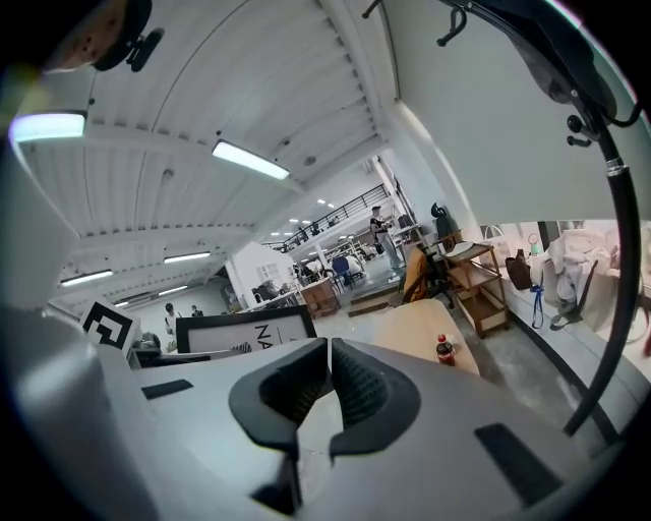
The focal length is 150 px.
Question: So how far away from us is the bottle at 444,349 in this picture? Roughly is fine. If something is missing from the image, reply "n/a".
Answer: 45 cm

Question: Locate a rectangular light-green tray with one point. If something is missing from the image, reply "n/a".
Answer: n/a

